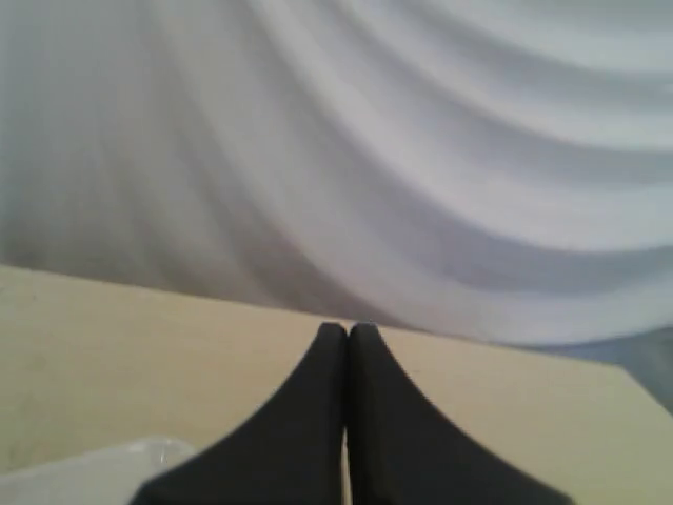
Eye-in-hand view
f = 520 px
Operator: Tell me how far into the scene the point at (x=333, y=78) sits, measured from the camera.
Robot: Around 99.2 cm
Operator: is the point at (x=45, y=311) nearer to camera compared to the point at (x=575, y=190)
Robot: Yes
Operator: Does the gap between the lens and the point at (x=653, y=33) exceed 200 cm?
Robot: No
